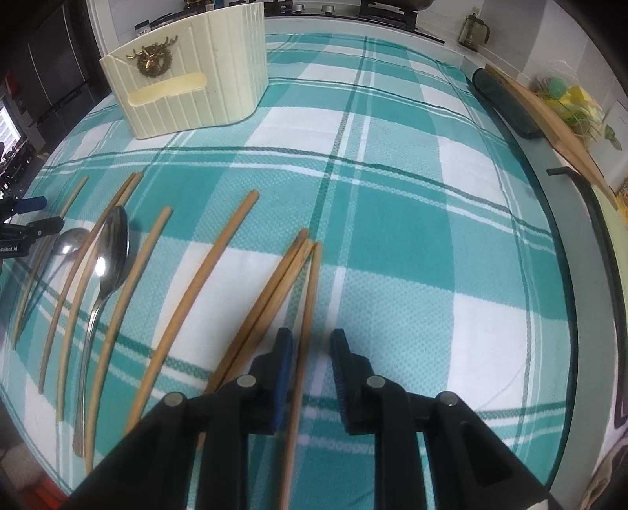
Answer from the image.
Prompt: Depth check: which is nearer the camera, the spot at pixel <340, 440> or the spot at pixel <302, 109>?
Response: the spot at pixel <340, 440>

Prompt: I want to know how far the spot at pixel <512, 315> is from the camera.
Response: 12.8 centimeters

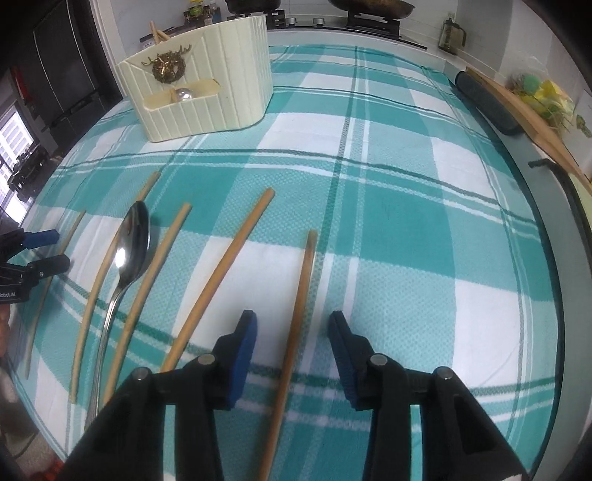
Prompt: Depth check: which is nearer the camera, the spot at pixel <431, 199> or the spot at pixel <339, 89>?
Response: the spot at pixel <431, 199>

Prompt: I want to know how far the spot at pixel <463, 215> is from the camera.
Response: 15.1 centimeters

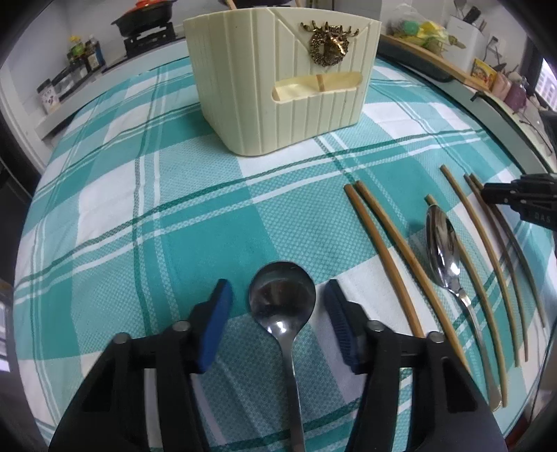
Prompt: Depth check: which is nearer the camera, the spot at pixel <120, 360> or the spot at pixel <375, 200>?
Response: the spot at pixel <120, 360>

Prompt: I want to know how far the spot at pixel <323, 263> is from the camera.
Response: 12.9 centimeters

